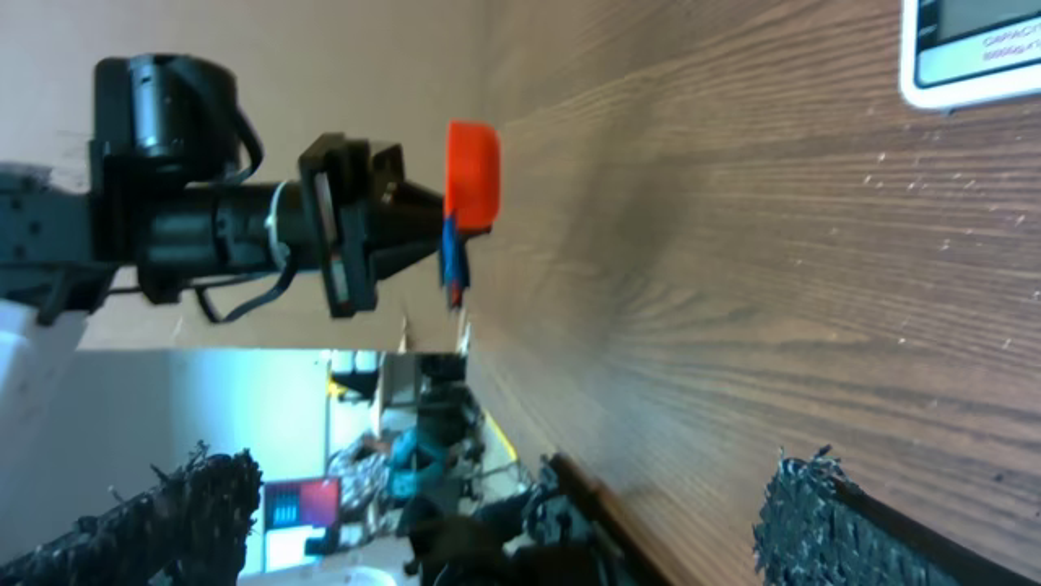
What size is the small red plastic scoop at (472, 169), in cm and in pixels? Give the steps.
Actual size ≈ 6.1 cm
Edges: (470, 230), (475, 123)
Size in pixels = √((475 - 470)² + (230 - 123)²) = 107 px
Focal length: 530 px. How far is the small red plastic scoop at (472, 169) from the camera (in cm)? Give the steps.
Distance from the camera = focal length · actual size / size in pixels = 530 · 6.1 / 107 = 30.2 cm
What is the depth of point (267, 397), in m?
3.17
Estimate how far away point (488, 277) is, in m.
0.81
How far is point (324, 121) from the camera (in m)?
0.78
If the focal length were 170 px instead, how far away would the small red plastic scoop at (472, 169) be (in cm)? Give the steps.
Distance from the camera = focal length · actual size / size in pixels = 170 · 6.1 / 107 = 9.7 cm
